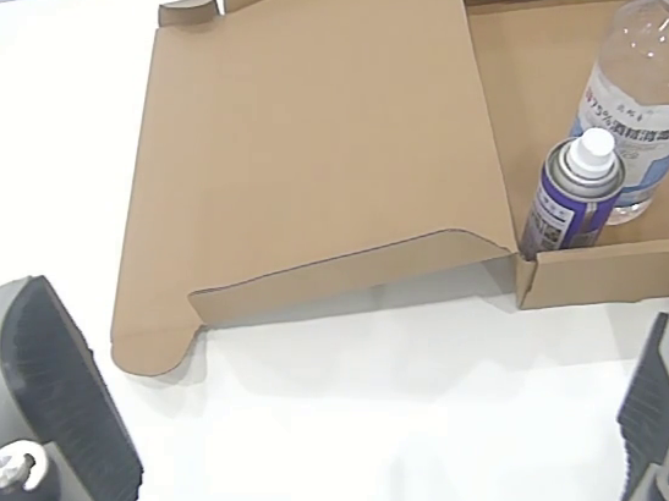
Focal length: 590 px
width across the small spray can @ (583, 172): 4.0 cm
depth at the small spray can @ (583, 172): 30.3 cm
